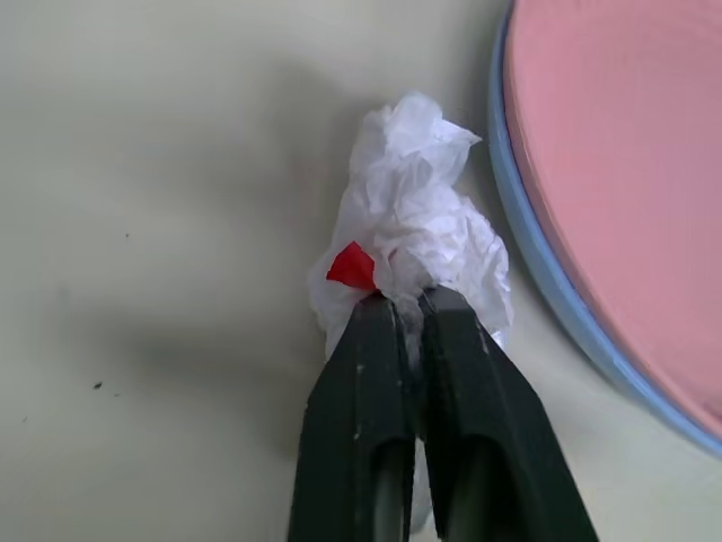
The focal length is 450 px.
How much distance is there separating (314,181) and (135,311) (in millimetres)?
57

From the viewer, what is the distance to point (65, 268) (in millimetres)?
102

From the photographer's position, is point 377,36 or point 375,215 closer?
point 375,215

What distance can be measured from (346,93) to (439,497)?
11.7 cm

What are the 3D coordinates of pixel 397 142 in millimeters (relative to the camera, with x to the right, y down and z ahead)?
(9, -29, 101)

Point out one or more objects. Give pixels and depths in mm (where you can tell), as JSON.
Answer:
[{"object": "crumpled white wrapper", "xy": [412, 225], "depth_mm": 91}, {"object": "light blue plate", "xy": [530, 261]}]

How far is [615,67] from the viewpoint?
0.165 m

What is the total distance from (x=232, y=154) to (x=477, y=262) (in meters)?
0.072

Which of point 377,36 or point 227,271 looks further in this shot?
point 377,36

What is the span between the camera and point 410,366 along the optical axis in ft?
0.249

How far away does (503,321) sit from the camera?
0.099 m

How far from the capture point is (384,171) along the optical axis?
99 millimetres

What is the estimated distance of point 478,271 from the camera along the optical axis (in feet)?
0.322

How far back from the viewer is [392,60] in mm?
149

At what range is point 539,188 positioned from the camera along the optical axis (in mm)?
112

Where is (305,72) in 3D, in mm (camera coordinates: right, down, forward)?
(-16, -61, 138)
